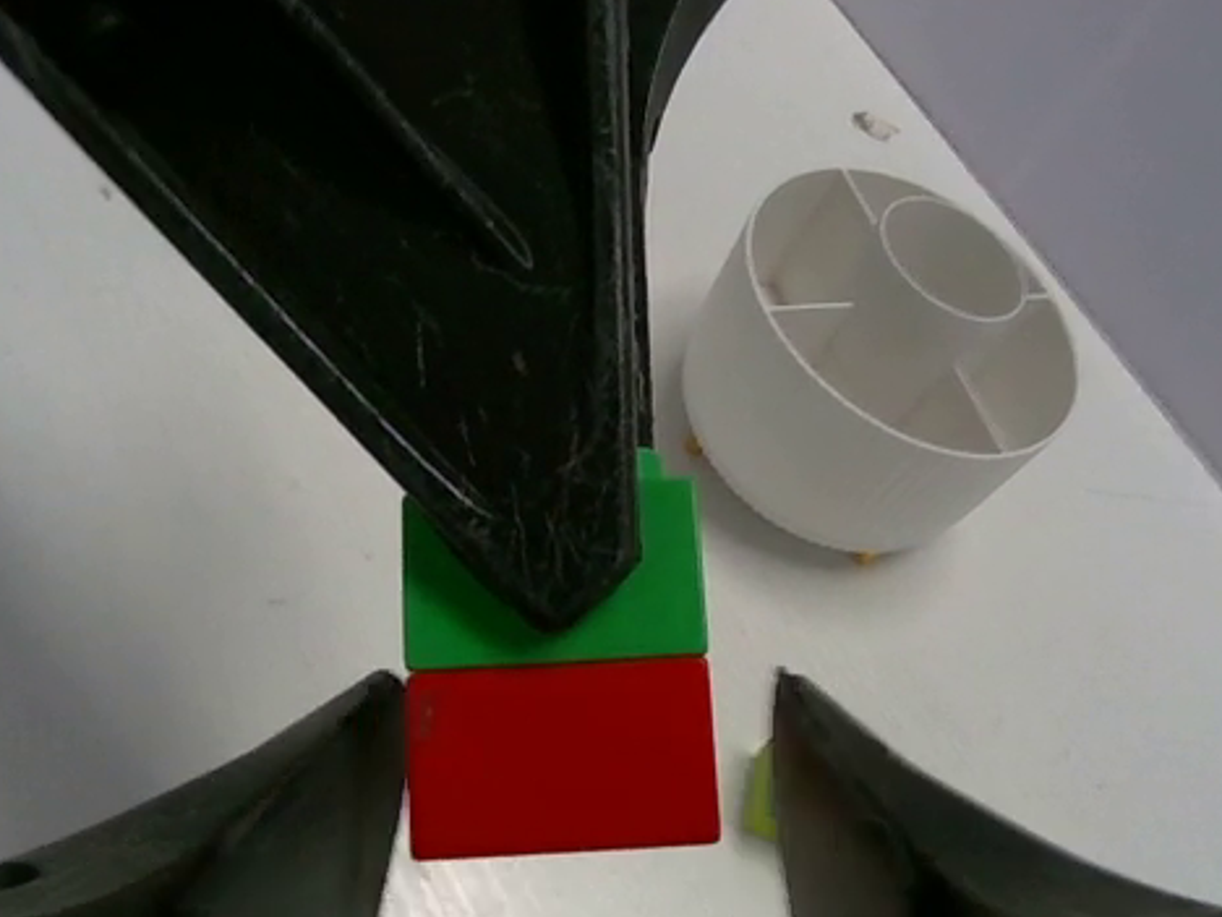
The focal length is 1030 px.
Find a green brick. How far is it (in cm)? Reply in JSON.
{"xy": [677, 596], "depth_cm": 10.7}
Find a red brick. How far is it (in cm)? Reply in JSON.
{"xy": [560, 758], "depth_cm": 10.7}
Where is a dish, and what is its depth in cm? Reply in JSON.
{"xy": [839, 437], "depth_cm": 37.1}
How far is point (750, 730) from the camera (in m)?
0.40
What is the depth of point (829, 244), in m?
0.43
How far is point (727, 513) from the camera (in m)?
0.44
